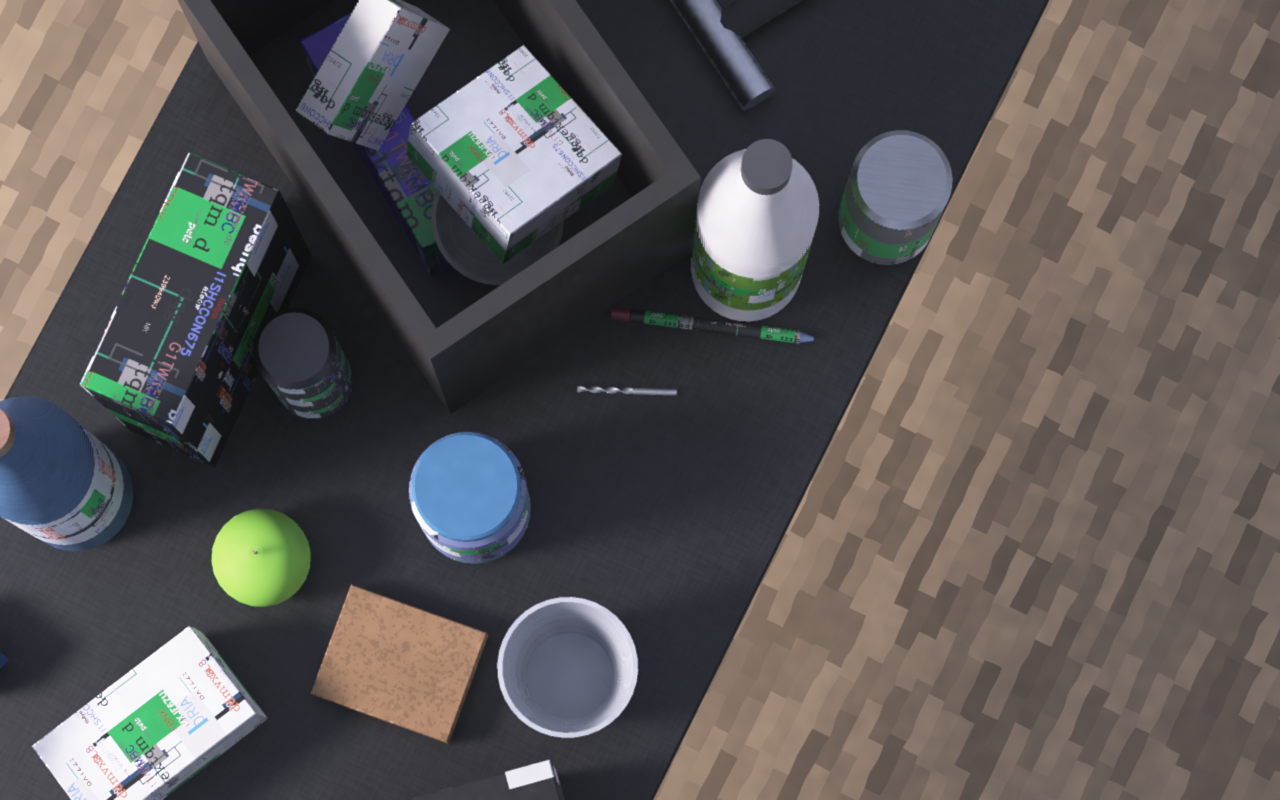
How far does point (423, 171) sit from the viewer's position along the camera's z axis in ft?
6.37

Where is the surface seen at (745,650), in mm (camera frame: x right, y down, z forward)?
(100, 237, 2866)

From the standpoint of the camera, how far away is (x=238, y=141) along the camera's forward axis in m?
2.08

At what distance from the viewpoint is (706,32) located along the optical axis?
2.07 m

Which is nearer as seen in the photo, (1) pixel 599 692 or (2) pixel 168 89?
(1) pixel 599 692

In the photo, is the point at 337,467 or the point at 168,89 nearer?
the point at 337,467

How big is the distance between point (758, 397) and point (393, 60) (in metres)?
0.34

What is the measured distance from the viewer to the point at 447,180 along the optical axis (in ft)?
6.29

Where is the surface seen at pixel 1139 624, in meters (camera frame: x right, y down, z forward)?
(0.474, 0.213, 2.872)

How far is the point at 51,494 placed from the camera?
1.85 meters

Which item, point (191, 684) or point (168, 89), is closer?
point (191, 684)

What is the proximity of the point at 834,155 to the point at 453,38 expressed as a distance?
27.6 cm

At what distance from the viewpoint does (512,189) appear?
190.0 cm

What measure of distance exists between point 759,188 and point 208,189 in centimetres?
35.2

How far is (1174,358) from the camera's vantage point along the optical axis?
291.3cm

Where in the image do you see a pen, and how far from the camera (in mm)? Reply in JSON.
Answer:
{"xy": [709, 325], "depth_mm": 2058}

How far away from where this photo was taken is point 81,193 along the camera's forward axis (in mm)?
2932

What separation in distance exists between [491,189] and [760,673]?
106.1 cm

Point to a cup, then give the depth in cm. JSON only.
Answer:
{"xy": [567, 667], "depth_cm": 202.5}
